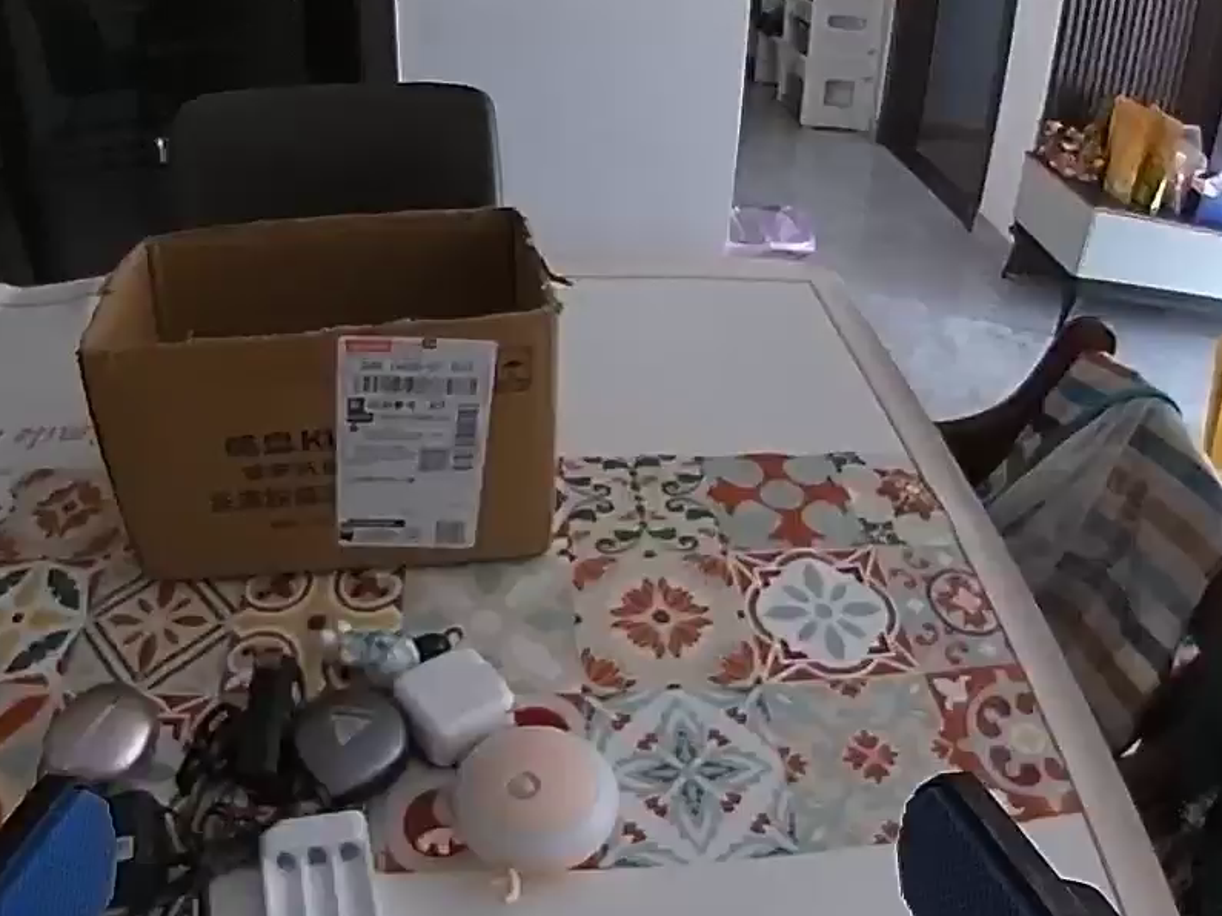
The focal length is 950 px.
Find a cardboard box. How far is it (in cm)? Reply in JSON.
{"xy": [223, 374], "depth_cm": 43.6}
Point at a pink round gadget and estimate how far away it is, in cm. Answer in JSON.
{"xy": [538, 796], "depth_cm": 37.8}
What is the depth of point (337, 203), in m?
0.964
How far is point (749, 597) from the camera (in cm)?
51.0
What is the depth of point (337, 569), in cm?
52.8
